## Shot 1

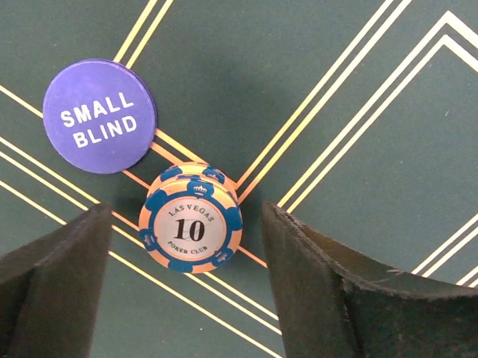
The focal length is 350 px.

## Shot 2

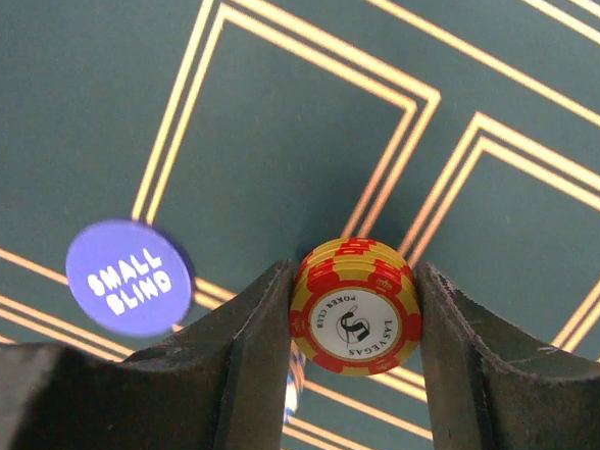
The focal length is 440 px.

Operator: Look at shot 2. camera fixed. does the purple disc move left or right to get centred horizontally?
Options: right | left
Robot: right
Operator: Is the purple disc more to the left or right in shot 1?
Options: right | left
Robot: left
